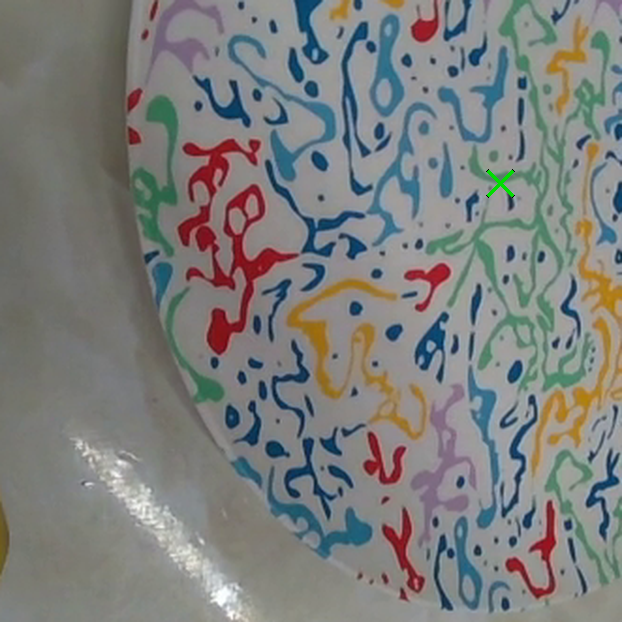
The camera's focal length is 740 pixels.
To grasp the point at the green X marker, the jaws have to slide right.
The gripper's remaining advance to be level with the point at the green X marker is 10 cm.
